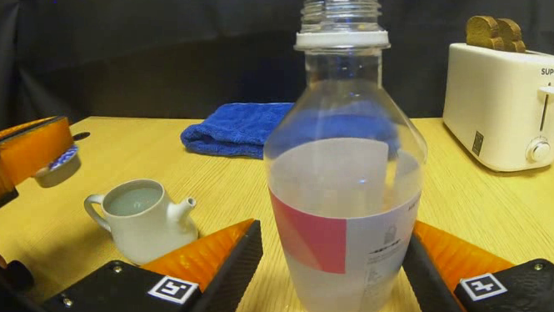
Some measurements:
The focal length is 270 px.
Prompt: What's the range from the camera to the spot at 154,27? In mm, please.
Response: ~409 millimetres

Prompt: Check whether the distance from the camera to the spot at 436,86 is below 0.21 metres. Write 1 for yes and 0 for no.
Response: 0

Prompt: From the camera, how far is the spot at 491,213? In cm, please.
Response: ~17.5 centimetres

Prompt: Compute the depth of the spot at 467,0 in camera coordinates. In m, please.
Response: ~0.289 metres

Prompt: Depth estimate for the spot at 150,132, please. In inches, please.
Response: ~18.3 inches

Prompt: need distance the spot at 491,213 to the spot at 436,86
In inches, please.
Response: ~12.0 inches

